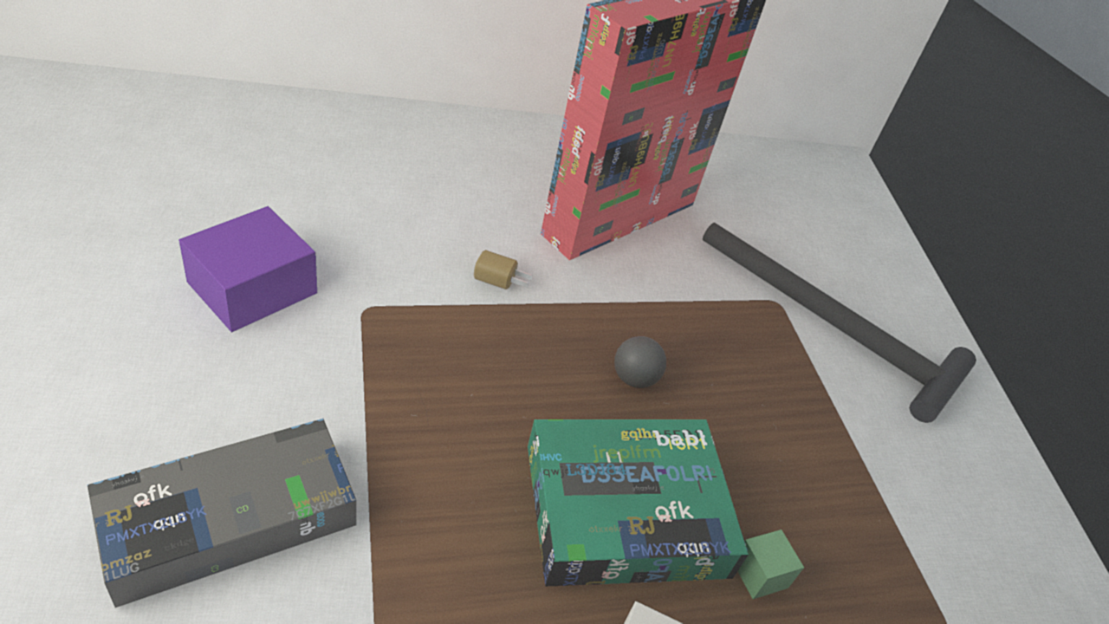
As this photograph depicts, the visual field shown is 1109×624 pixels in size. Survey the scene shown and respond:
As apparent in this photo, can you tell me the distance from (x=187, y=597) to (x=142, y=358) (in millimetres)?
235

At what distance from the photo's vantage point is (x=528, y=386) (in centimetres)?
78.2

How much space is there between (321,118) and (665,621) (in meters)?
0.730

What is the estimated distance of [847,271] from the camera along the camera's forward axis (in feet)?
3.244

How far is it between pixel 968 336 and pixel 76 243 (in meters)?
0.940

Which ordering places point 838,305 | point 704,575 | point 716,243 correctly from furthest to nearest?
point 716,243
point 838,305
point 704,575

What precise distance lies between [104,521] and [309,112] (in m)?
0.596

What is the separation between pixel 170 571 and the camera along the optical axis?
58.0 cm

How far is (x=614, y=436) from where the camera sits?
707 mm

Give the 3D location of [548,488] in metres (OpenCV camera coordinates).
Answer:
(-0.004, 0.138, 0.659)

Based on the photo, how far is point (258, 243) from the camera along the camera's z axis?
0.777m

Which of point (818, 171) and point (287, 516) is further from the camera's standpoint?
point (818, 171)

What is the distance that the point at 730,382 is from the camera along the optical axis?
0.830m

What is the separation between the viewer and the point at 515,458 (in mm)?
723

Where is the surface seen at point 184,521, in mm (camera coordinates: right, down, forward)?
(-261, 148, 593)

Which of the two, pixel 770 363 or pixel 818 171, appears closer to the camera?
pixel 770 363

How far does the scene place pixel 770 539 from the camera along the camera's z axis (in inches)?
26.31
